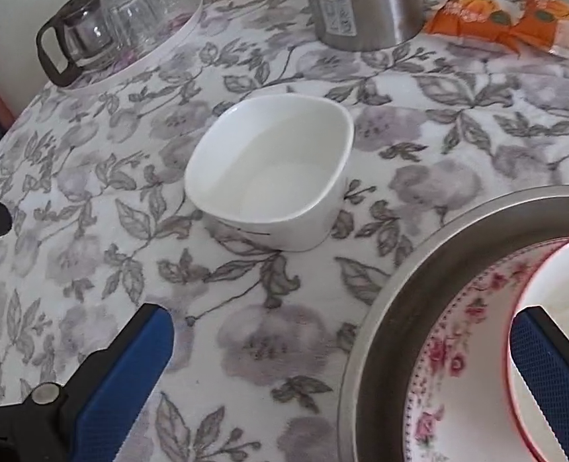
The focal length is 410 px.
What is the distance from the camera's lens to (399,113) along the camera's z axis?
12.45 inches

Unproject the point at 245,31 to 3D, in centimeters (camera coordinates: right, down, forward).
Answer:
(-5.7, -25.6, 48.2)

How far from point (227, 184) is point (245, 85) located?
15.6 cm

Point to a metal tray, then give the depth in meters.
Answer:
[397,284], 0.194 meters

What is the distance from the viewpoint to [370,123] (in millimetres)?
325

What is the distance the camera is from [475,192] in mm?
271

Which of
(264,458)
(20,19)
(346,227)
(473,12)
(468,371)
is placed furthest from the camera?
(20,19)

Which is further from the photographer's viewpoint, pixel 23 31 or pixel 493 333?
pixel 23 31

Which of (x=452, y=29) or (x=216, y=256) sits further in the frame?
(x=452, y=29)

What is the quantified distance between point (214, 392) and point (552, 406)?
0.713ft

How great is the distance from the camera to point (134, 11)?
18.16 inches

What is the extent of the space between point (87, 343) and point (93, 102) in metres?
0.349

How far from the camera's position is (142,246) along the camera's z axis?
334 mm

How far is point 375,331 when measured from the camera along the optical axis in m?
0.185

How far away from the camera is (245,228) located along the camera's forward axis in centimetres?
24.9

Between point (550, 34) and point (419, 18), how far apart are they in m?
0.146

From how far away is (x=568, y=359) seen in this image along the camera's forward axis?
0.238ft

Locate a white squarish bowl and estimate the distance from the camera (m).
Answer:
(275, 165), 0.336 m

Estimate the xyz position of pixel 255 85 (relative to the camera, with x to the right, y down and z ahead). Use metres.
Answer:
(-0.033, -0.152, 0.408)

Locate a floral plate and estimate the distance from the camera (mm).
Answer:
(454,396), 177 mm
